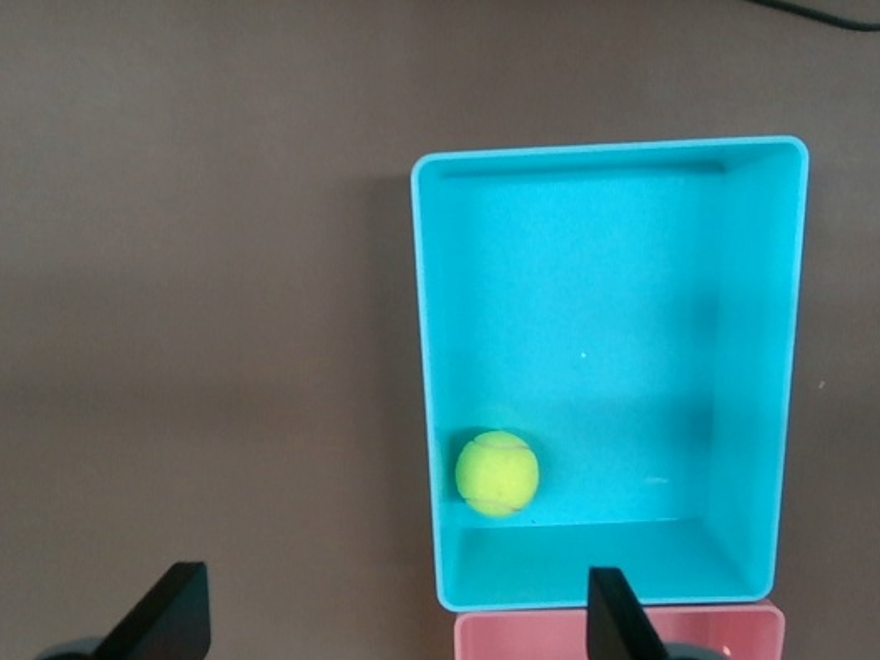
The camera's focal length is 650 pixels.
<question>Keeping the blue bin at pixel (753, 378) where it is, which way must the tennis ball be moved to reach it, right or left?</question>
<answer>Right</answer>
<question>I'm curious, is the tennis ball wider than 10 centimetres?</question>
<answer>No</answer>
